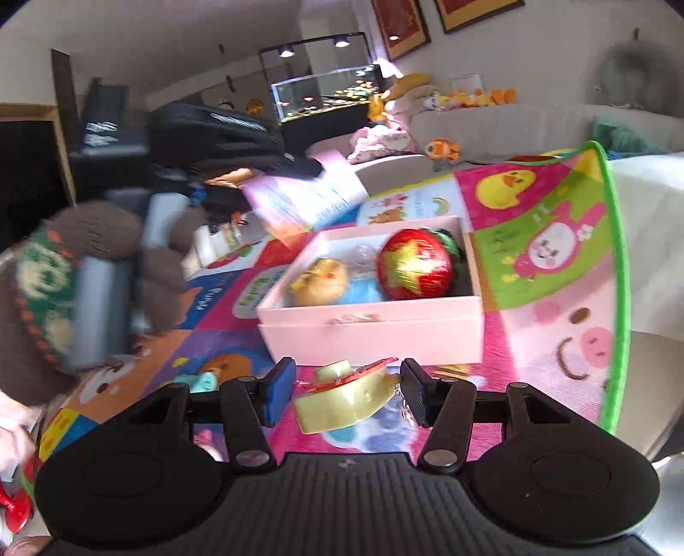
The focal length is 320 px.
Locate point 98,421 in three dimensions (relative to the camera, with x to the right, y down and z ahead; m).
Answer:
(-0.297, 0.157, 0.271)

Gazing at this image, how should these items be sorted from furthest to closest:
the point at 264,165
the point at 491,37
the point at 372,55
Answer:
1. the point at 372,55
2. the point at 491,37
3. the point at 264,165

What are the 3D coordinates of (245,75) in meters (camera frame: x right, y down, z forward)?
(-1.578, -3.330, 3.978)

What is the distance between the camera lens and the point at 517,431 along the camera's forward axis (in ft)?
0.202

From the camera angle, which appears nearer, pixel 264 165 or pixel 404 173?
pixel 264 165

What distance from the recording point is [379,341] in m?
0.256

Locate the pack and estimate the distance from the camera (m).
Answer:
(303,200), 0.213 m

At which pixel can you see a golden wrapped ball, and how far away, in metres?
[321, 278], 0.289 metres

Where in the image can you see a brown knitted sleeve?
(51,291)

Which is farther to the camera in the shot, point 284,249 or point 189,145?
point 284,249

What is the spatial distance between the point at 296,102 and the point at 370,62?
0.846m

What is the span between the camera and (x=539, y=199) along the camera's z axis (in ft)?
1.297

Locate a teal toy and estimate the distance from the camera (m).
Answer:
(205,380), 0.307 m

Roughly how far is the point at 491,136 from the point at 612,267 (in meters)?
1.235

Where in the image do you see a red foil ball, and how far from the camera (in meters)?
(412,267), 0.278 meters

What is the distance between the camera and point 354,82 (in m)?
2.292

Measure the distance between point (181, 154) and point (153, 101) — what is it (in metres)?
5.441

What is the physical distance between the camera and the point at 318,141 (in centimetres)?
218.7

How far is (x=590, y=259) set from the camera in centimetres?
24.9

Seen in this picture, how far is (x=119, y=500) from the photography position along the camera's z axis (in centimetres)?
3.5

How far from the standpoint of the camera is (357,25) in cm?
227.8

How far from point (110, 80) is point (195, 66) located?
4.428 ft
